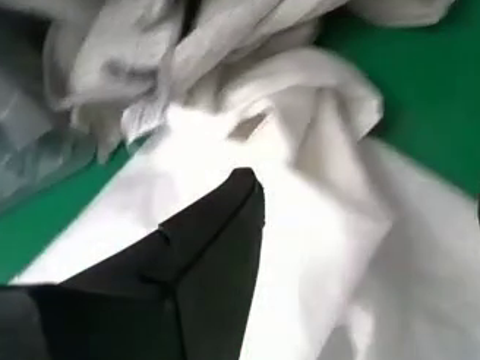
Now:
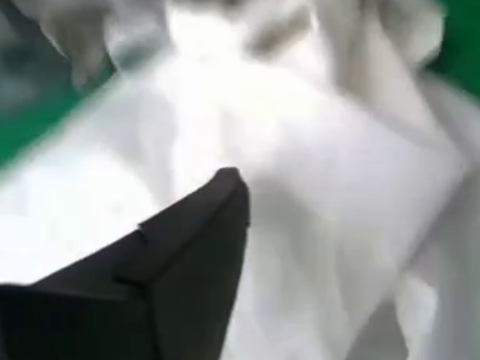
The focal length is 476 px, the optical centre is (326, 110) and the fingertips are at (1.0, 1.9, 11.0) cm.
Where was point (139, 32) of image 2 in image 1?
[150, 119]
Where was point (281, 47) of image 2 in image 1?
[253, 129]
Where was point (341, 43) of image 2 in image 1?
[299, 126]
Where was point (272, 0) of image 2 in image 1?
[245, 94]
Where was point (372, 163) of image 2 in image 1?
[321, 221]
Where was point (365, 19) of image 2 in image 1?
[319, 101]
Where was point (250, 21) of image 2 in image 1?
[229, 111]
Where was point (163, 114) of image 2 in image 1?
[165, 181]
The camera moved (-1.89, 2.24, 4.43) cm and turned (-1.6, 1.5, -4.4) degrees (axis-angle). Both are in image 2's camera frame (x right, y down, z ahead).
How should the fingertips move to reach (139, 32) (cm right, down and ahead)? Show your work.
Same point in image 1: (150, 119)
Lens distortion: small
Corrected for the turn = (150, 119) rotated by (1.6, -1.5, 4.4) degrees = (136, 92)
Parallax in y = 92 - 32 = 60 px
Pixels from centre = 92 - 110 = -18 px
Depth = (focal length * move down - pixels from centre * move ahead) / parallax = (476 * 2.24 - (-18) * 4.43) / 60 = (1066.24 - (-79.74)) / 60 = 1145.98 / 60 = 19.1 cm
Right of the camera = (x - centre x) * depth / focal length = (139 - 326) * 19.1 / 476 = -7.5 cm
Down from the camera = (y - centre y) * depth / focal length = (32 - 110) * 19.1 / 476 = -3.1 cm
Offset = (right, down, depth) - fingertips = (-7.5, -3.1, 19.1) - (1.0, 1.9, 11.0) = (-8.5, -5.0, 8.1) cm
Between the fingers? no
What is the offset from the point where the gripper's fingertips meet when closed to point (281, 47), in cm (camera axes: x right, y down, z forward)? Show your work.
Same point in image 1: (253, 129)
Lens distortion: small
Corrected for the turn = (253, 129) rotated by (1.6, -1.5, 4.4) degrees = (240, 110)
Parallax in y = 110 - 47 = 63 px
Pixels from centre = 110 - 110 = 0 px
Depth = (focal length * move down - pixels from centre * move ahead) / parallax = (476 * 2.24 - 0 * 4.43) / 63 = (1066.24 - 0) / 63 = 1066.24 / 63 = 16.9 cm
Right of the camera = (x - centre x) * depth / focal length = (281 - 326) * 16.9 / 476 = -1.6 cm
Down from the camera = (y - centre y) * depth / focal length = (47 - 110) * 16.9 / 476 = -2.2 cm
Offset = (right, down, depth) - fingertips = (-1.6, -2.2, 16.9) - (1.0, 1.9, 11.0) = (-2.6, -4.1, 5.9) cm
Between the fingers? no
